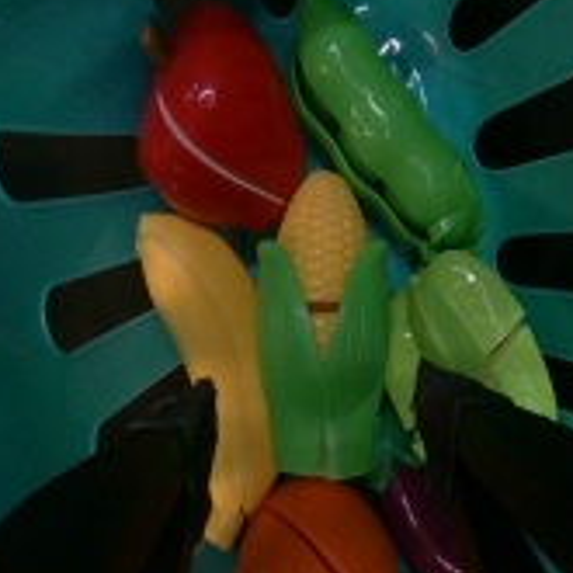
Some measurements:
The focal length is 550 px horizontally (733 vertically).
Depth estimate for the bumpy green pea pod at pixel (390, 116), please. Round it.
7 inches
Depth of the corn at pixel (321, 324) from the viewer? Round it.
7 inches
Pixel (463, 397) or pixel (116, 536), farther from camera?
pixel (463, 397)
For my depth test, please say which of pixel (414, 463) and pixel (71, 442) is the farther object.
pixel (414, 463)
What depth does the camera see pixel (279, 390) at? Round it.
7 inches
